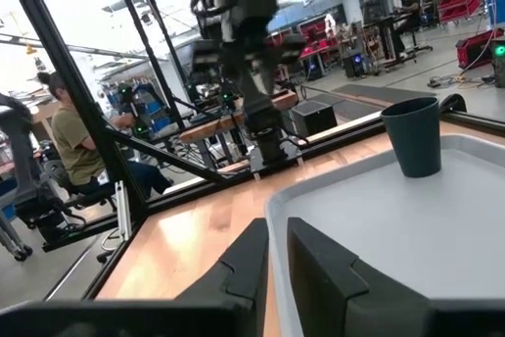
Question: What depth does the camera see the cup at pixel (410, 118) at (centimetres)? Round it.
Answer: 45 centimetres.

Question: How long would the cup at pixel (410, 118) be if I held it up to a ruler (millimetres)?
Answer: 122 millimetres.

